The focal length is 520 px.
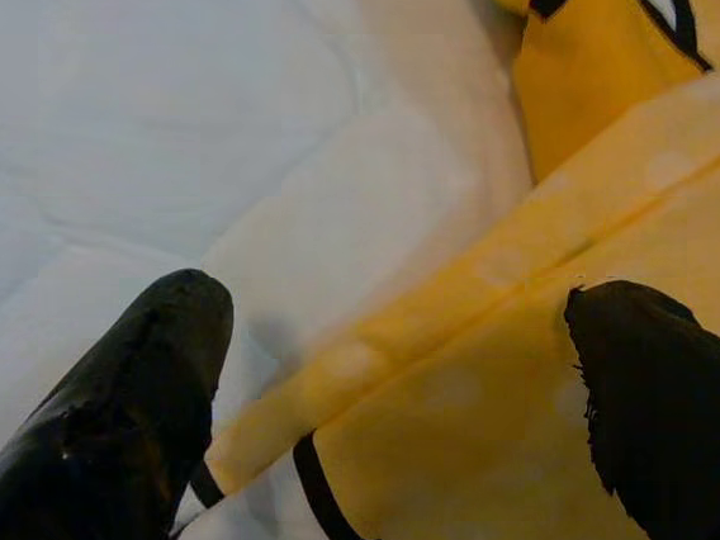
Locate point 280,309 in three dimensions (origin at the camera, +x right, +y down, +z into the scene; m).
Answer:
(-0.023, 0.012, 0.151)

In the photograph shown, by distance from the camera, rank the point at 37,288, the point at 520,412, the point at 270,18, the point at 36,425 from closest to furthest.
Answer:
the point at 36,425 → the point at 520,412 → the point at 37,288 → the point at 270,18

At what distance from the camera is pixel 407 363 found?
0.120 meters

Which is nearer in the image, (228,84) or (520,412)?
(520,412)

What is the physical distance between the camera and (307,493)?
122 mm

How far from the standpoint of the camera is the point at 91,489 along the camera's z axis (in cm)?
6.0

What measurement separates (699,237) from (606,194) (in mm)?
21

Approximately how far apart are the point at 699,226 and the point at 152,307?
0.115 metres

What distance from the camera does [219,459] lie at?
0.136 metres

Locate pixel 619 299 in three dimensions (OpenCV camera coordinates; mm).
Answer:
(48, 5, 94)

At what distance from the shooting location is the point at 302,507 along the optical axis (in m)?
0.122

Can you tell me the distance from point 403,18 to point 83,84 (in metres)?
0.112

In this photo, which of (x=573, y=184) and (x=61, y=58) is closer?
(x=573, y=184)

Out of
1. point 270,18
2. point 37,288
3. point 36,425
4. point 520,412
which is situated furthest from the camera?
point 270,18

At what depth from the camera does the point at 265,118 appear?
6.56 inches

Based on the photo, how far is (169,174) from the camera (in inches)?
6.19

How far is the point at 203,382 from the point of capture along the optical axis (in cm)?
8.3

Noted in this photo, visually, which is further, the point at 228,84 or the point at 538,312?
the point at 228,84

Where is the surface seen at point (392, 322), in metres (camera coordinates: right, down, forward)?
(0.008, 0.012, 0.123)

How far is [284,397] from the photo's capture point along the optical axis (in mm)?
131

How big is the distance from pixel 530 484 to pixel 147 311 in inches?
3.28

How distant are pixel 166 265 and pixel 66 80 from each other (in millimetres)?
71

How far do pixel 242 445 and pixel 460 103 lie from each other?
0.425 feet
